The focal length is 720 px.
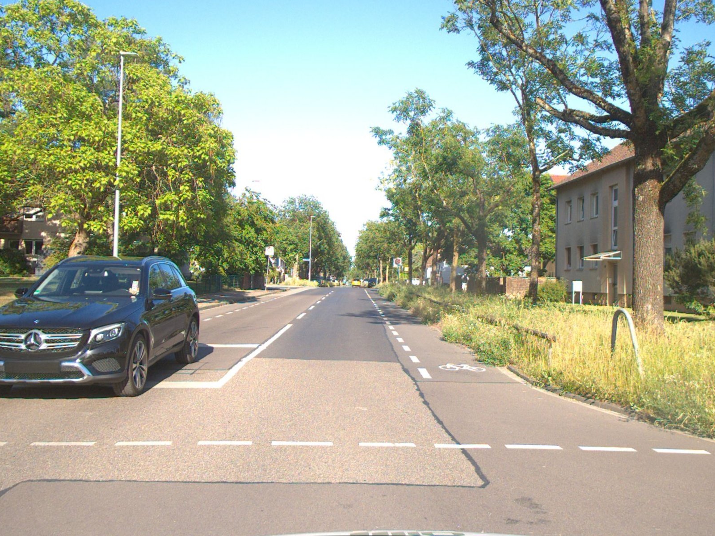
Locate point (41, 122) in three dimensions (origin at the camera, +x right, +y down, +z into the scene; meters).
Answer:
(-10.55, -4.64, 24.27)

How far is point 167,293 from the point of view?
9.88 meters

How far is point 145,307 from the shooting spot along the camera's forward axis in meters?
9.13

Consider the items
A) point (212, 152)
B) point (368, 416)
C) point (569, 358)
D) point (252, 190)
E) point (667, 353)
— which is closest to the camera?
point (368, 416)

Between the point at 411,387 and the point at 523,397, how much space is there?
1.44 m

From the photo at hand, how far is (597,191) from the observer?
1590 inches

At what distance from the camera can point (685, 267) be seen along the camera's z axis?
21290 millimetres

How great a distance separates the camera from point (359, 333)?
17.6 metres

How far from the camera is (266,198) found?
188ft

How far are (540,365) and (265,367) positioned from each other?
4.12 meters

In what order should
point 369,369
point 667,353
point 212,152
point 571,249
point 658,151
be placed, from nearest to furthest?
point 667,353, point 369,369, point 658,151, point 212,152, point 571,249

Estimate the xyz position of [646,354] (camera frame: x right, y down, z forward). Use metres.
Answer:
(3.51, 1.01, 8.73)

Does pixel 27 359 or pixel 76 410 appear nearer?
pixel 76 410

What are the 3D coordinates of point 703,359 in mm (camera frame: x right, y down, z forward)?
(3932, 990, 8145)

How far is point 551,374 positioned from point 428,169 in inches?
888

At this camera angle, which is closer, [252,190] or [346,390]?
[346,390]

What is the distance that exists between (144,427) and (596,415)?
4.72 meters

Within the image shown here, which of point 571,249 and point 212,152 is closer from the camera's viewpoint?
point 212,152

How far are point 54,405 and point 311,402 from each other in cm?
278

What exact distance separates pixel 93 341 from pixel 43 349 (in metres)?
0.58

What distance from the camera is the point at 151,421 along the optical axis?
7000 millimetres

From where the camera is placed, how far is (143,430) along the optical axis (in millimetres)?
6538

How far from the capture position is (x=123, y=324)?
8.48 m
